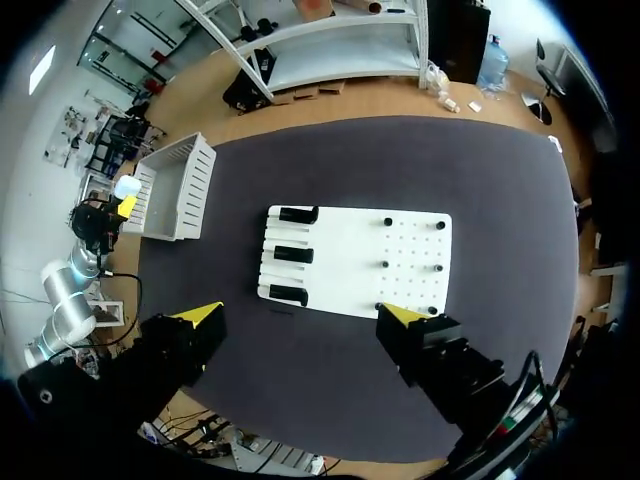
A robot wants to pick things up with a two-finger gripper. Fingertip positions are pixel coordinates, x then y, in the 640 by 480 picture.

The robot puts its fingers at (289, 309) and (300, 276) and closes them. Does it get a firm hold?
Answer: Yes

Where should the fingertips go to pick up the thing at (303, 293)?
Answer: [[292, 306], [295, 280]]

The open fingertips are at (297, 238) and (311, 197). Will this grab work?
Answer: Yes

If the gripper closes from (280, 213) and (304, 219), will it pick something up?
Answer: No

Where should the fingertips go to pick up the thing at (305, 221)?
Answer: [[301, 230], [305, 204]]

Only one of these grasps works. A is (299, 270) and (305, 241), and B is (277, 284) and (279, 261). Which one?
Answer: A

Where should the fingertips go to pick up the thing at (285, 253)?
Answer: [[296, 268], [300, 241]]

